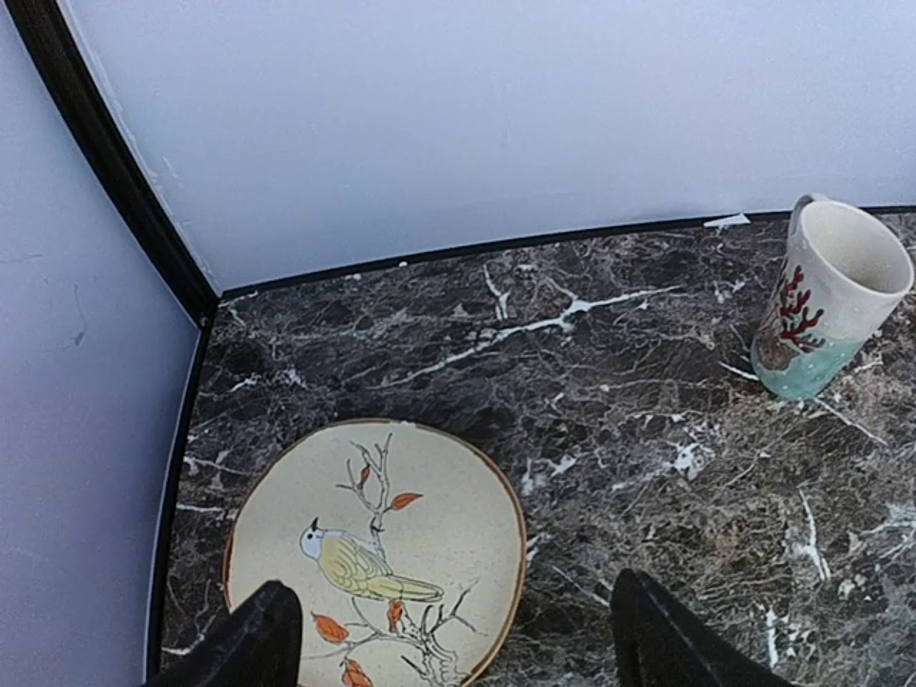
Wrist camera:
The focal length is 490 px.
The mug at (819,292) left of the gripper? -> no
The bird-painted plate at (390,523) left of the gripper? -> yes
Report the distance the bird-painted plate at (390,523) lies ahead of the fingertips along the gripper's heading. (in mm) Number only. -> 175
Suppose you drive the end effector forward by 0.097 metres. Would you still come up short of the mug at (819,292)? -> yes
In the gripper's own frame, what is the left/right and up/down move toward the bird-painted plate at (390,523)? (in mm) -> 41 left; 148 down
